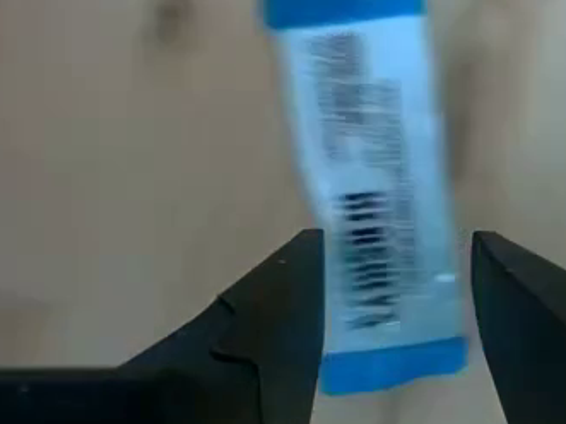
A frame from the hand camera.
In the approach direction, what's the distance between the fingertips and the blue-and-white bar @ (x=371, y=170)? 1.3 centimeters
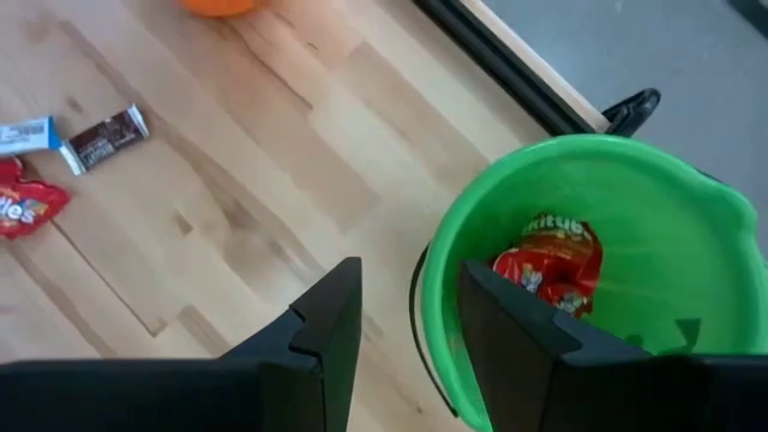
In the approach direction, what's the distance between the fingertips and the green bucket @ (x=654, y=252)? 12.0 centimeters
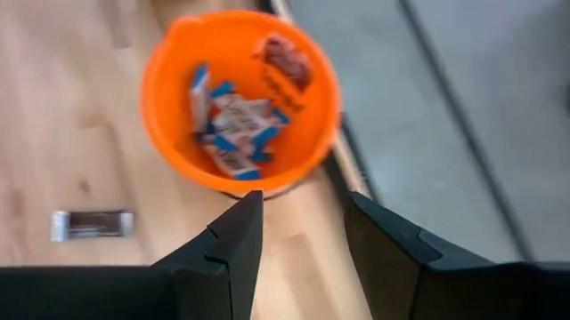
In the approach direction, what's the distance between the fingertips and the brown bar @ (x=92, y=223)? 17.5 centimeters
